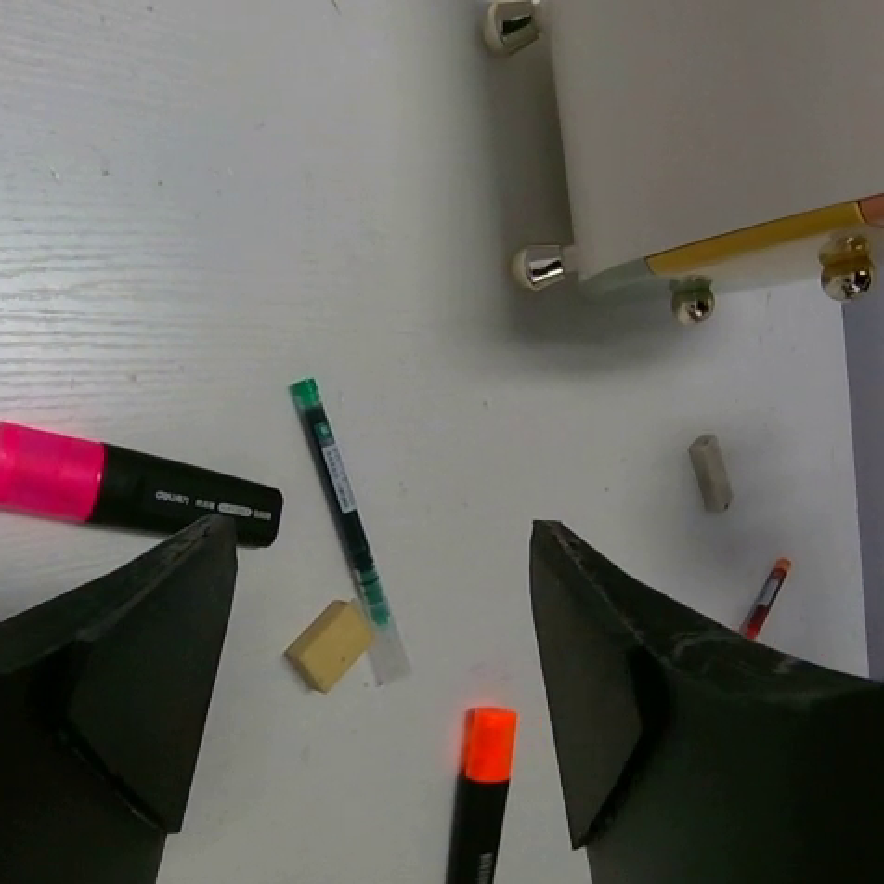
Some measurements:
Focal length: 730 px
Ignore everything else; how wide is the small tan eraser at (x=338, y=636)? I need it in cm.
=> Roughly 2.5 cm.
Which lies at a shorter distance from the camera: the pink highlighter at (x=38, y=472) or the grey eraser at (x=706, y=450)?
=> The pink highlighter.
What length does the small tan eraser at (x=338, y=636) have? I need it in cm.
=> Roughly 3.5 cm.
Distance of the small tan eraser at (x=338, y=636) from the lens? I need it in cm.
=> Roughly 30.4 cm.
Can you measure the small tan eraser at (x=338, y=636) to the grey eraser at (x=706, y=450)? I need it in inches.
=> Roughly 12.6 in.
